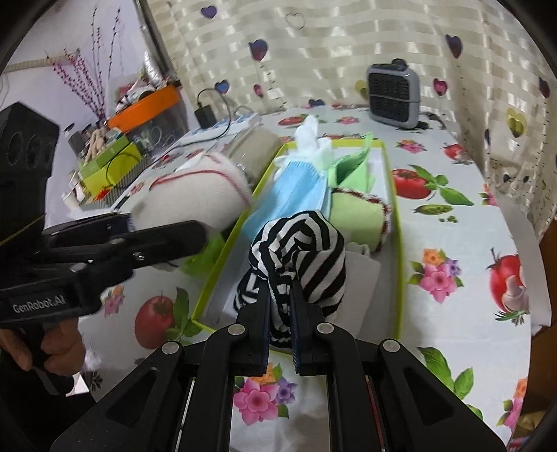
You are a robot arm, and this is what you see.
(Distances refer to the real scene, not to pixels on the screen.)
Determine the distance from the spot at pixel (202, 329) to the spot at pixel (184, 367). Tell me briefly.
About 13.3 centimetres, straight-line.
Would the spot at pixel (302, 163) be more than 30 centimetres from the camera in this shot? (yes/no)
No.
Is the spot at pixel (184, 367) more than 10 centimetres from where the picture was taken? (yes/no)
No.
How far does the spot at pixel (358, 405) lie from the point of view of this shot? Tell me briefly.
Approximately 3.9 centimetres.
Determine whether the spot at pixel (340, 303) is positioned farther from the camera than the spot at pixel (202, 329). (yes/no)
No.
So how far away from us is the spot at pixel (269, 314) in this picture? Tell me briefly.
Roughly 8.8 centimetres.
